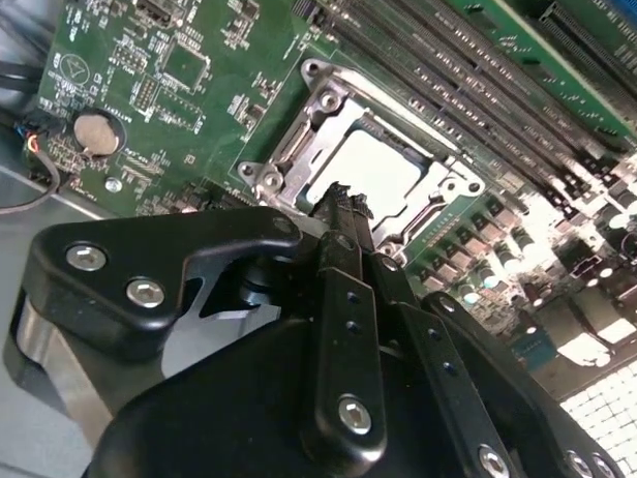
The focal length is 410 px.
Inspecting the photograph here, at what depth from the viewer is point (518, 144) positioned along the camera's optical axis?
0.183 meters

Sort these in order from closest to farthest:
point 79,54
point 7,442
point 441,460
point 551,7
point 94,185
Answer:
1. point 441,460
2. point 7,442
3. point 551,7
4. point 79,54
5. point 94,185

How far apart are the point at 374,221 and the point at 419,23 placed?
0.289 feet

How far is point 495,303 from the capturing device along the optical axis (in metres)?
0.239

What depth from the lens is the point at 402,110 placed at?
177 millimetres

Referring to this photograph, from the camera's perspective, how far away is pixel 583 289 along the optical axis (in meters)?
0.229

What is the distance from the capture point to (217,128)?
0.186m

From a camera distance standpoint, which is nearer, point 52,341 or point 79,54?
point 52,341

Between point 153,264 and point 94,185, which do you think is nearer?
point 153,264

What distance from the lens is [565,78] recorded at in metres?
0.144

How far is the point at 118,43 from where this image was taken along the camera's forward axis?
16.7 centimetres

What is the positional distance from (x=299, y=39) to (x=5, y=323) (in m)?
0.156

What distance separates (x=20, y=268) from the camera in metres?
0.166

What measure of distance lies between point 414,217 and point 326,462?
0.156 meters

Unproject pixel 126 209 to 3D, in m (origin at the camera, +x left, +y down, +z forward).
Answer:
(0.100, -0.015, 0.212)

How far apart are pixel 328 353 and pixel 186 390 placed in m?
0.024

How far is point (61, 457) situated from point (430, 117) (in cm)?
18.7

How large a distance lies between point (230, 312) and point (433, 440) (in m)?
0.058

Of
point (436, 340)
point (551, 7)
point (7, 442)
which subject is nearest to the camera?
point (436, 340)

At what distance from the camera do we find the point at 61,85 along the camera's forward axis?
177 millimetres

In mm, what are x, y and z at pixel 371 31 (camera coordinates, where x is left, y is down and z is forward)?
(-21, -81, 159)

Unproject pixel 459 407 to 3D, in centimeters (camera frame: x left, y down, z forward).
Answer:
(-2.5, 3.0, 7.3)

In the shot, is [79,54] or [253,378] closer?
[253,378]
